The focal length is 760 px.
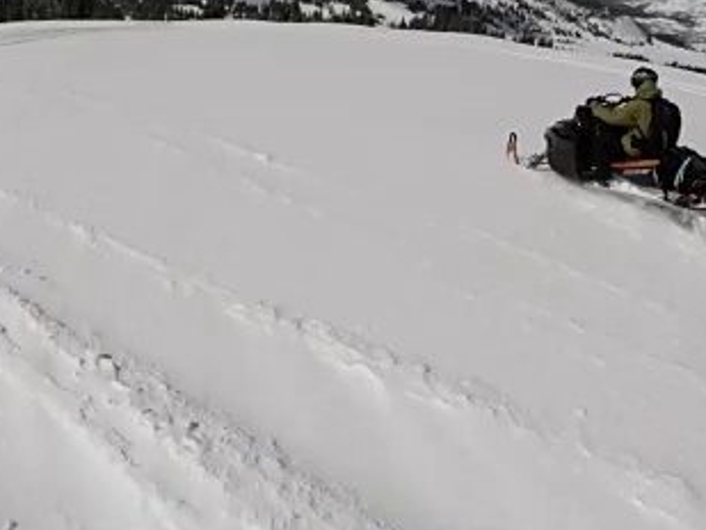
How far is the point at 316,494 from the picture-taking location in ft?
13.6

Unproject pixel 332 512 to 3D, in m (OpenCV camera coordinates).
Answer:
(-0.12, 1.31, 4.01)

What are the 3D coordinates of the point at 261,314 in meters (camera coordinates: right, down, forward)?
(-0.77, 0.41, 6.17)

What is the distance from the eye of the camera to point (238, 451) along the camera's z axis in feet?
14.4

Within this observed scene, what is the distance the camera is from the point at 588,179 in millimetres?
10278

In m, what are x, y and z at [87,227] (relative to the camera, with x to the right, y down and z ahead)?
(-2.77, -0.39, 7.65)

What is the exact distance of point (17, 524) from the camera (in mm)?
3671

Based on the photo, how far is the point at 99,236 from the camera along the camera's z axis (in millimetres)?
7433

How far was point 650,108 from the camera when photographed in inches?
388

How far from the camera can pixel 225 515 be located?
3.87 m

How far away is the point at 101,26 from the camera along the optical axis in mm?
34781

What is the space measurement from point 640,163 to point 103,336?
708 centimetres

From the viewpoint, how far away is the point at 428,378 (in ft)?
18.1
